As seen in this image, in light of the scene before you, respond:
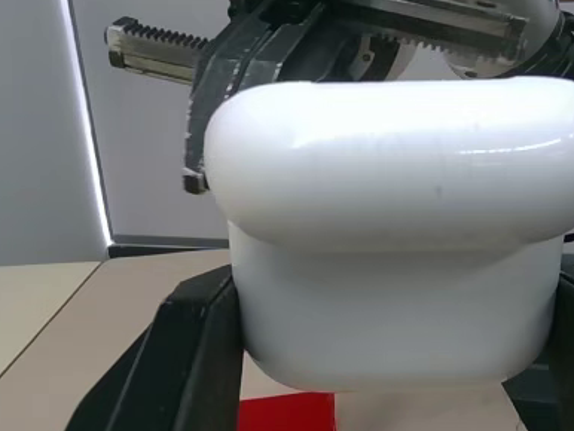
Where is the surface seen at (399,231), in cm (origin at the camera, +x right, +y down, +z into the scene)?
(1.4, 0.2, 7.3)

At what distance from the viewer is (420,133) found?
0.070 meters

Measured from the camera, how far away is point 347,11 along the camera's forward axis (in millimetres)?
155

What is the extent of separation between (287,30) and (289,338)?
0.275 feet

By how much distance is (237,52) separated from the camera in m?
0.137

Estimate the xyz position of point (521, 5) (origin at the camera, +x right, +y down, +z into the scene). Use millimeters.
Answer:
(108, -97, 267)

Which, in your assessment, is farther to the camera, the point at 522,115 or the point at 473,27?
the point at 473,27

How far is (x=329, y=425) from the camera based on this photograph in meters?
0.339

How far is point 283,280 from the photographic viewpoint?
3.37 inches

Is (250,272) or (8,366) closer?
(250,272)

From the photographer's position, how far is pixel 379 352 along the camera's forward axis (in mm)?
87

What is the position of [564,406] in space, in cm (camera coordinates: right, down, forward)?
(4.2, 2.9, 8.3)

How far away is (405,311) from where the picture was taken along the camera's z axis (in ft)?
0.277

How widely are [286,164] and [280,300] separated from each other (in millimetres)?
25

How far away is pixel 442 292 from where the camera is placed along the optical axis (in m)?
0.083

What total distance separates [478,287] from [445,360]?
0.013 meters

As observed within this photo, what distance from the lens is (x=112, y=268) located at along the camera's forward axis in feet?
2.222

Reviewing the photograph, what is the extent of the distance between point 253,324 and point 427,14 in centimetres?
10.0

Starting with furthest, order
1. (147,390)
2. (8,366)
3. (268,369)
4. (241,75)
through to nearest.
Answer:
(8,366) → (241,75) → (268,369) → (147,390)

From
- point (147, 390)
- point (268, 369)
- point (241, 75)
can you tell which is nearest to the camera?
point (147, 390)

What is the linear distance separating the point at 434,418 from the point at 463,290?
299 millimetres

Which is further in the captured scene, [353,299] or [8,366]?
[8,366]
